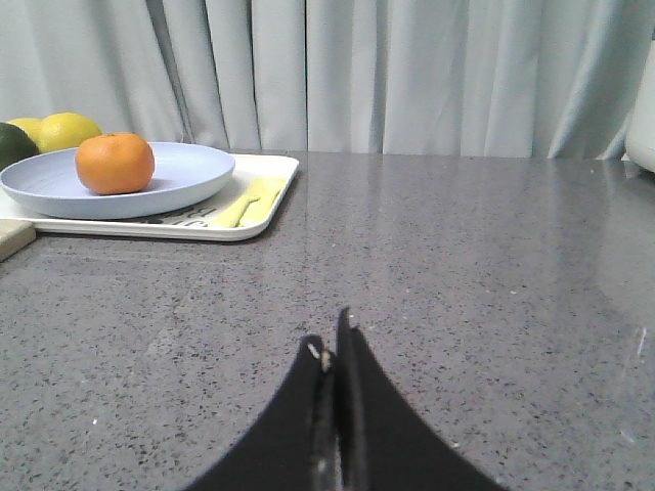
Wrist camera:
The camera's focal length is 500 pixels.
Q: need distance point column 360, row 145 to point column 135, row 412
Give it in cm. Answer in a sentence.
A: Between point column 360, row 145 and point column 135, row 412, the distance is 56.1 cm.
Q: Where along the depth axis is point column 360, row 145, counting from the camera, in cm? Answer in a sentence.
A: The camera sees point column 360, row 145 at a depth of 73.8 cm.
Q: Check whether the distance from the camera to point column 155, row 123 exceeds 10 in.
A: Yes
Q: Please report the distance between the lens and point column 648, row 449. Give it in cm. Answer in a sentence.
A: The z-distance from the camera to point column 648, row 449 is 22.2 cm.
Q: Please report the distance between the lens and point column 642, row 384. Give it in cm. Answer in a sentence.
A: From where the picture was taken, point column 642, row 384 is about 26.3 cm away.
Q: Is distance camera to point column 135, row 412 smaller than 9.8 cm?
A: No
